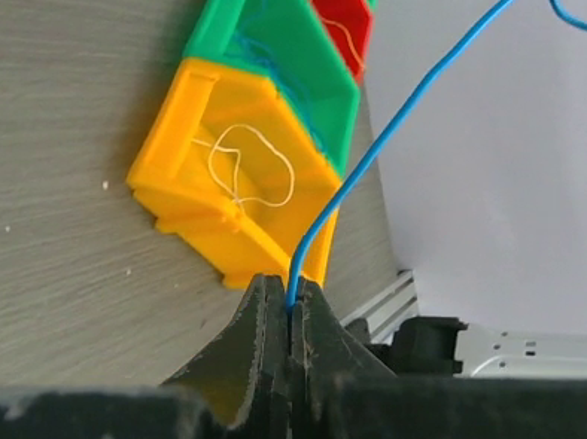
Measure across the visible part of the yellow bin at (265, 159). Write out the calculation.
Actual size: about 13.3 cm
Edges: (191, 244), (278, 93)
Size in the image = sqrt((278 - 191)^2 + (244 - 93)^2) = 174 px
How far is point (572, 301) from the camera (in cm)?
80.0
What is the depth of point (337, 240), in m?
0.705
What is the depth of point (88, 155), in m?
0.389
